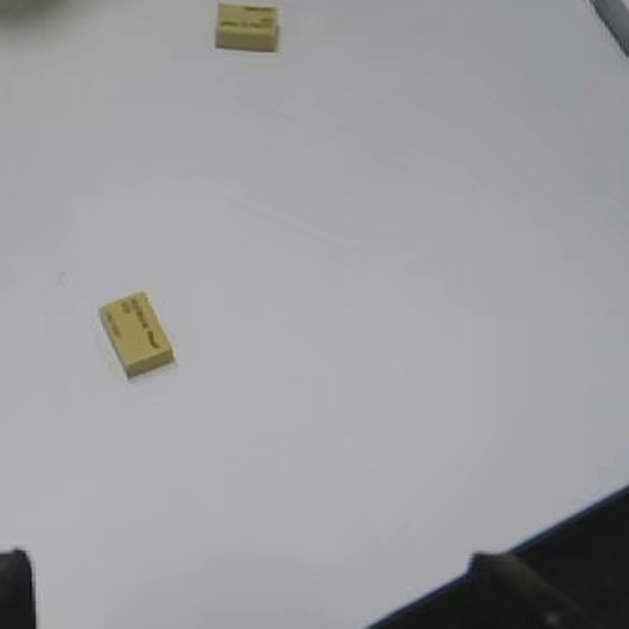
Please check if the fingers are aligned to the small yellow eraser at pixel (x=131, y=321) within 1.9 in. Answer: no
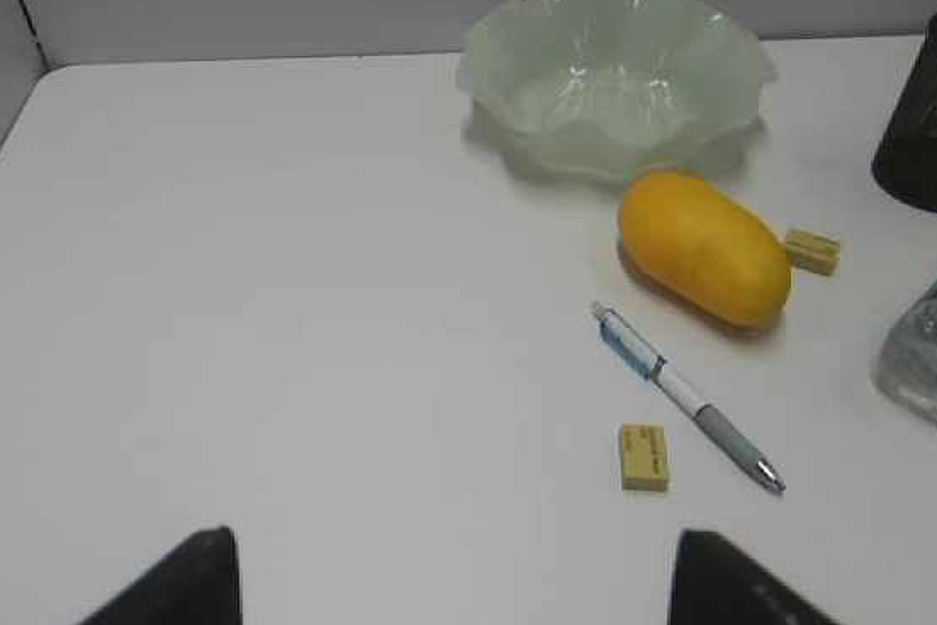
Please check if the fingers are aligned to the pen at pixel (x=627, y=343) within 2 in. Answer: no
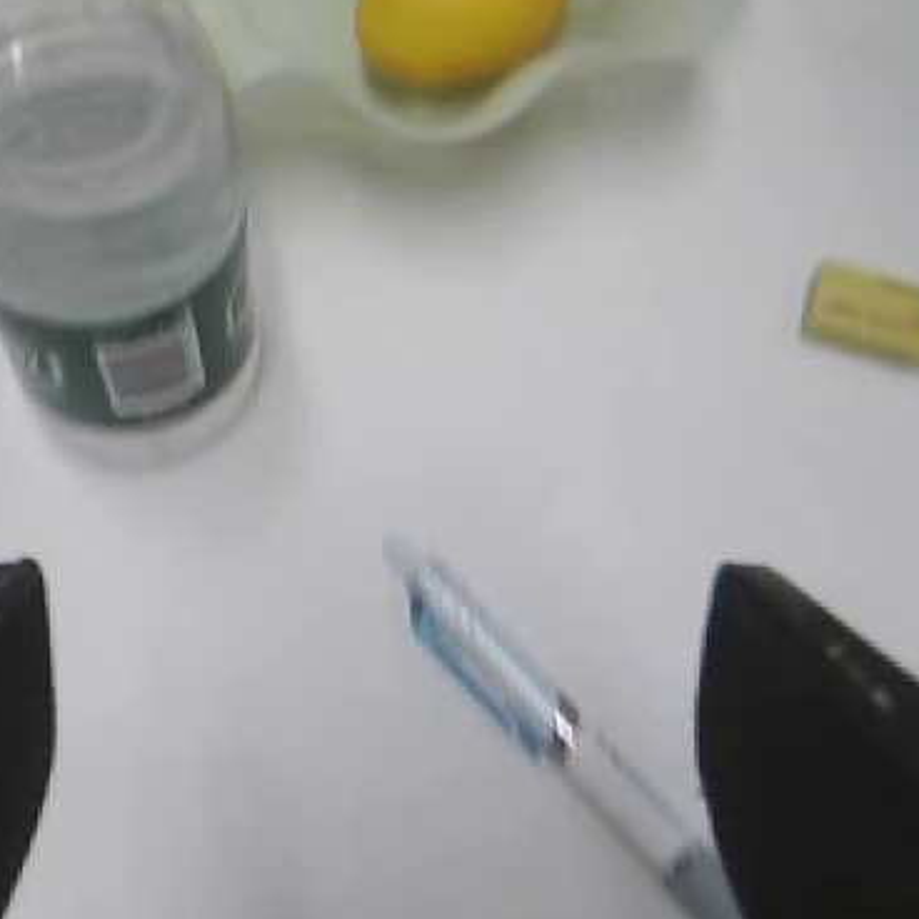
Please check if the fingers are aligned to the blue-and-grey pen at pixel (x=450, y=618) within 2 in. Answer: no
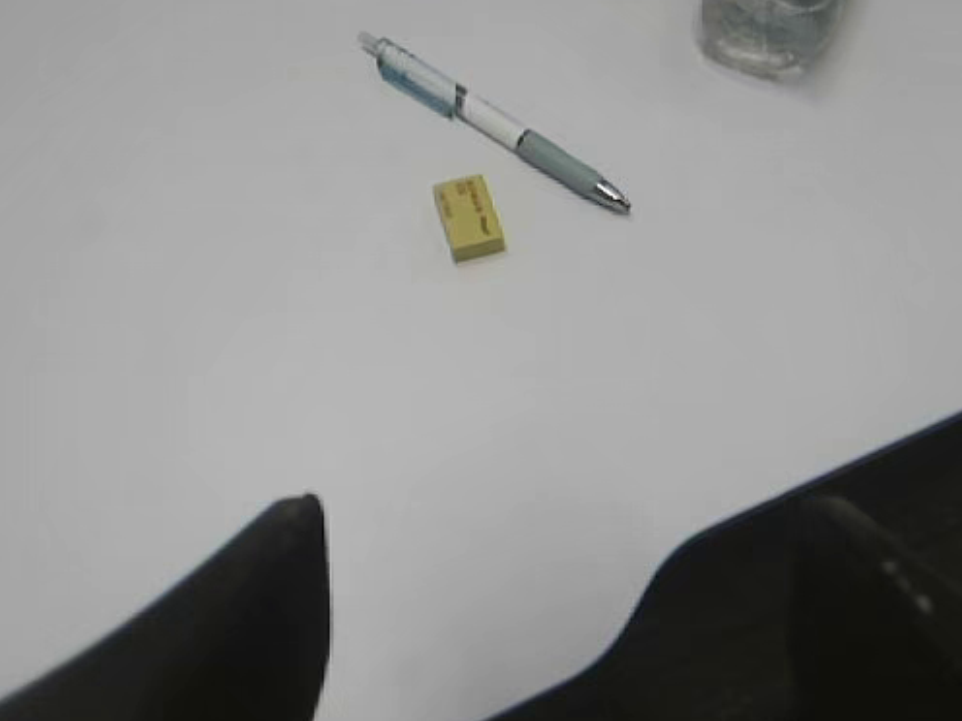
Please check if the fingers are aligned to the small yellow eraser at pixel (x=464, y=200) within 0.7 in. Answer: no
